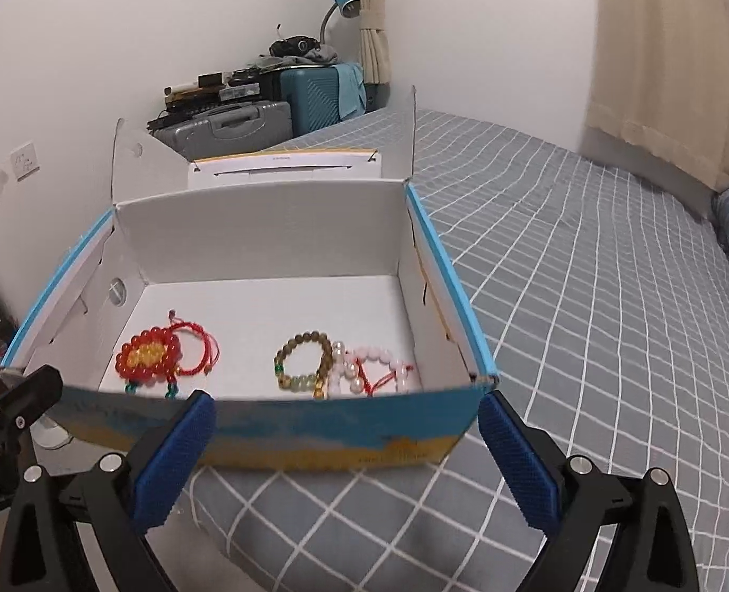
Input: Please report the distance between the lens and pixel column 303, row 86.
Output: About 949mm.
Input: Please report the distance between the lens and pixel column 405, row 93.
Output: About 1218mm.
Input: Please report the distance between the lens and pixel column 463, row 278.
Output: About 397mm.
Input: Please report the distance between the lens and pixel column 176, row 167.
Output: About 447mm.
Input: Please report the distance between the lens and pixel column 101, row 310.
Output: About 264mm.
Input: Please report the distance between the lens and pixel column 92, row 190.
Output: About 728mm.
